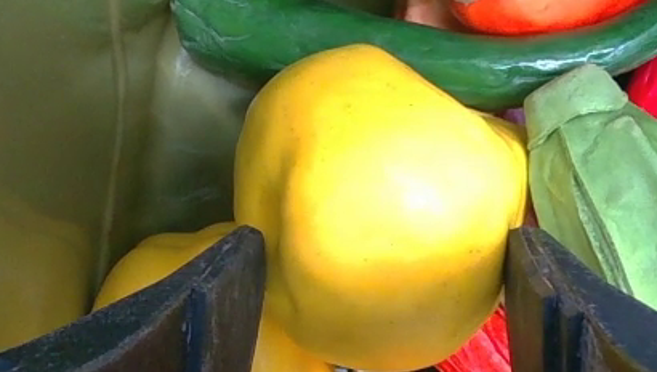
The spot at pixel 68,351 is at a depth of 0.08 meters.
Measured from the camera, the closer of the spot at pixel 580,88 and the spot at pixel 454,250 is the spot at pixel 454,250.
Along the camera's viewing axis, the spot at pixel 495,175 is 0.14 meters out.
In the comparison between the spot at pixel 276,249 and the spot at pixel 340,16, the closer to the camera is the spot at pixel 276,249.
Judging by eye, the spot at pixel 576,198 is 0.14 meters from the camera.
